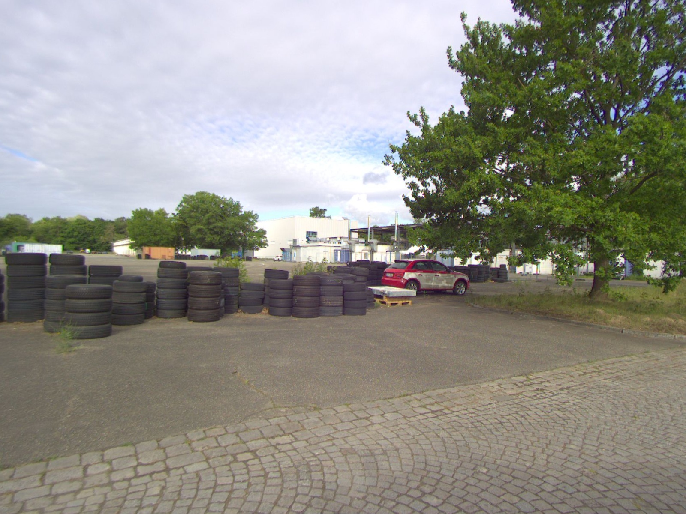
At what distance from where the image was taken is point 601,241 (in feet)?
29.1

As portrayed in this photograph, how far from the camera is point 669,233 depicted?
9.30 m

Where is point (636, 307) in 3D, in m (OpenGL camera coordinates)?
(7.76, -1.29, -11.23)

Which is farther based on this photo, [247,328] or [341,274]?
[341,274]

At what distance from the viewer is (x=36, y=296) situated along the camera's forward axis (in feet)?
27.2

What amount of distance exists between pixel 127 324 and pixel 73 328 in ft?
4.31

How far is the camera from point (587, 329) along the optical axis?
9279 mm

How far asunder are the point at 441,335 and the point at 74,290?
629 centimetres

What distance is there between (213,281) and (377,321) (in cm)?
364

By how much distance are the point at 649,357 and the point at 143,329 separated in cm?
845

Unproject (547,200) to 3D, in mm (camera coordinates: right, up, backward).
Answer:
(4315, 1151, -8953)

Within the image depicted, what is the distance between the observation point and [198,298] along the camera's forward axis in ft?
29.0

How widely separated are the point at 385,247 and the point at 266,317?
68591mm

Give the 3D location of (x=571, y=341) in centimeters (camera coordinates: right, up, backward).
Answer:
(417, -149, -773)

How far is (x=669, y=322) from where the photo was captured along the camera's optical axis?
9682 mm

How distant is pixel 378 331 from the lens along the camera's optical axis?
8046 mm

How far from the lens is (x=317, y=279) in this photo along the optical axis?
34.8ft

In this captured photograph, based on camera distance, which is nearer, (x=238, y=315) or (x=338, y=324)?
(x=338, y=324)

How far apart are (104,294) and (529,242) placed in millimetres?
8905

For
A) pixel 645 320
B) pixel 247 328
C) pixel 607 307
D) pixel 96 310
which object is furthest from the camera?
pixel 607 307

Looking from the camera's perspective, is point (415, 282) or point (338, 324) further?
point (415, 282)

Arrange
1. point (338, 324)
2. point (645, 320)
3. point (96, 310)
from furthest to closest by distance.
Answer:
point (645, 320), point (338, 324), point (96, 310)

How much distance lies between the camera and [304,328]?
8166mm
